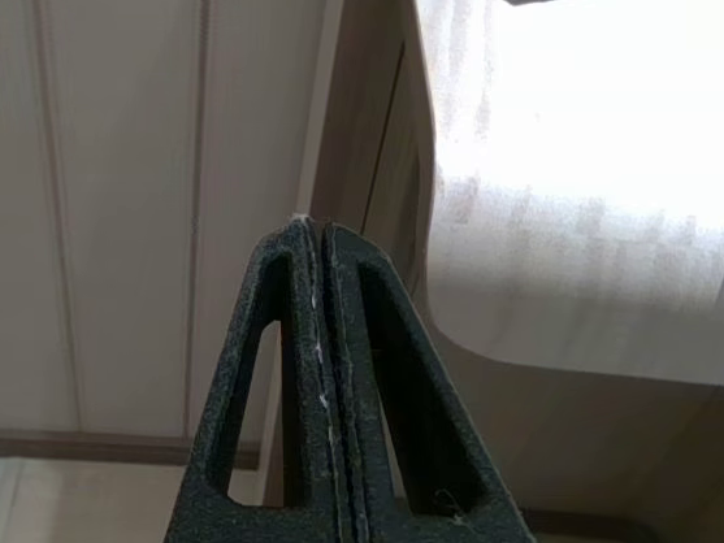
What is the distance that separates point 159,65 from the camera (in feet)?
2.195

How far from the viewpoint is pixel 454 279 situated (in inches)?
12.47

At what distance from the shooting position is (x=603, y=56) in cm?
34.6

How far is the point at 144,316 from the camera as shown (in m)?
0.898

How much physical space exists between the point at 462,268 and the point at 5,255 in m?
0.640

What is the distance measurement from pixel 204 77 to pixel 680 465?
765mm

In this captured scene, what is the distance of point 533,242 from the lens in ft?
1.028

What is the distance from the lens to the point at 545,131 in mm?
320

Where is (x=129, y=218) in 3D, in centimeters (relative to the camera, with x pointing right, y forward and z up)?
(-22.4, 79.1, 5.1)

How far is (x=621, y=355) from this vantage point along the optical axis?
344mm

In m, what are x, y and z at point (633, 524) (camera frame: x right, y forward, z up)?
(0.359, 1.192, -0.340)

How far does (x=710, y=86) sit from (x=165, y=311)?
2.154 feet

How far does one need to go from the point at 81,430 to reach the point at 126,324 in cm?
23.7

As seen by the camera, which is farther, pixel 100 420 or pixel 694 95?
pixel 100 420

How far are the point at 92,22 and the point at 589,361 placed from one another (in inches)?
18.64

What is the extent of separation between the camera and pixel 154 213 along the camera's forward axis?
78.7 cm

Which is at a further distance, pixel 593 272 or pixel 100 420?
pixel 100 420

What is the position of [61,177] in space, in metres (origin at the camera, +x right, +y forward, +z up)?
(-0.275, 0.747, 0.087)

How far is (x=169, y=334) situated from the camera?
0.923 m

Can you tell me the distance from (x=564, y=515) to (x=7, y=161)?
857mm
